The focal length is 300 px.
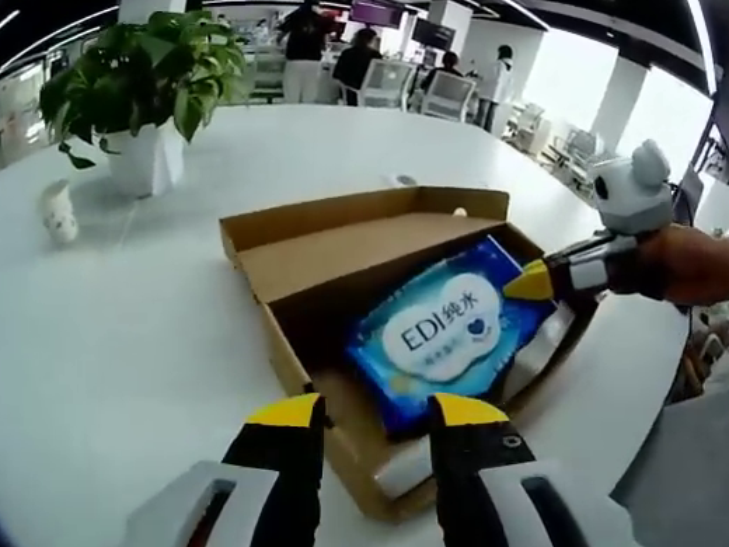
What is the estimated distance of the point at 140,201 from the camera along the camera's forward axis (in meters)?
0.38

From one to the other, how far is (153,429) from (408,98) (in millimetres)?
3466

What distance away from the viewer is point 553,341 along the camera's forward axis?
0.23 metres

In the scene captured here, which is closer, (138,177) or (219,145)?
(138,177)

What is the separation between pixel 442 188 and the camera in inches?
16.04

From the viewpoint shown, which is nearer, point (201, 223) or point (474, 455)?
point (474, 455)

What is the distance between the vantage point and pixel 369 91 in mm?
2330

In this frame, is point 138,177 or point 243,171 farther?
point 243,171

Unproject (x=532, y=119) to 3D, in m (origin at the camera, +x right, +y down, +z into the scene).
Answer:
(2.735, -2.532, 3.842)

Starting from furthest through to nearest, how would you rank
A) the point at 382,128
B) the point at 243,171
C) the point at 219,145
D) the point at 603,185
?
1. the point at 382,128
2. the point at 219,145
3. the point at 243,171
4. the point at 603,185

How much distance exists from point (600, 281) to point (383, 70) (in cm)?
273.1

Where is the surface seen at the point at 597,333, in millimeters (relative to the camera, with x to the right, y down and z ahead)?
(352, 93, 341)

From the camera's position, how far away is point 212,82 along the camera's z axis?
0.35m

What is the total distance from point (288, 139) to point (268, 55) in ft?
8.29

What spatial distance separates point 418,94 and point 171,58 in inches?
128.95

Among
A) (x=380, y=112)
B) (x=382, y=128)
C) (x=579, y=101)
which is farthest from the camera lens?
(x=579, y=101)

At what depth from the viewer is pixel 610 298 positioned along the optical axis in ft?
1.35

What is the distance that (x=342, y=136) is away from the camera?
0.68 meters

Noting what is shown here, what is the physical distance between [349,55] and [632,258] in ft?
9.30

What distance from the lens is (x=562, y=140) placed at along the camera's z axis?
12.320ft

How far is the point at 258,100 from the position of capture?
8.266ft

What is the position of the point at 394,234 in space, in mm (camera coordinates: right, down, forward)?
(32, -41, 313)

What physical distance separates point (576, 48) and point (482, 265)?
601.9 cm
